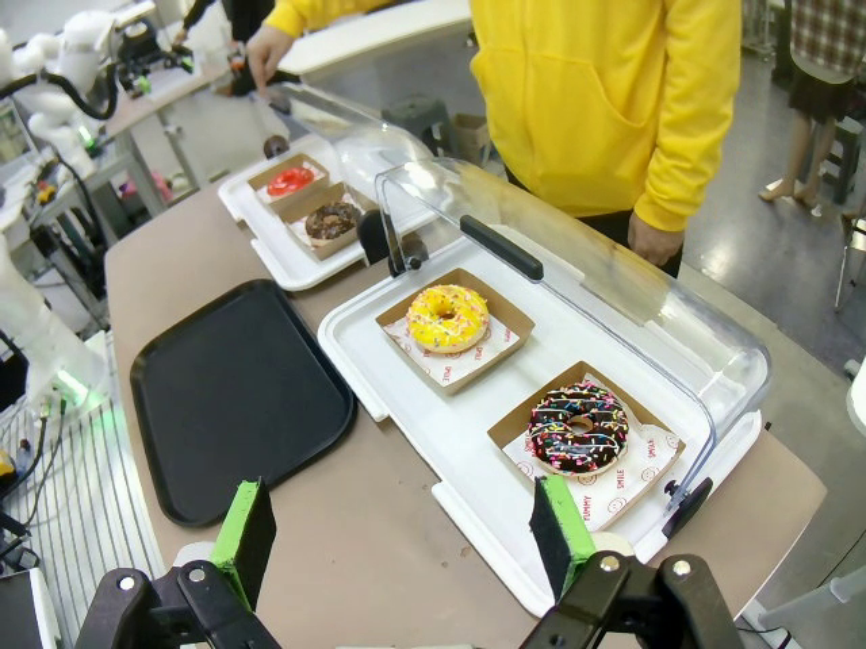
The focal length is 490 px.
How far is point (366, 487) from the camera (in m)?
0.511
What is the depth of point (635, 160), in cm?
58.9
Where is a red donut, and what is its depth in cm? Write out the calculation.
Position in the image: (290, 181)
Opposite edges: (266, 190), (313, 171)
Apparent span = √((313 − 266)² + (190 − 171)²) = 51 px
Real span ≈ 10.3 cm
Distance from the camera = focal length × real span / apparent span = 490 × 10.3 / 51 = 99.0 cm
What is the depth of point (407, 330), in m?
0.627
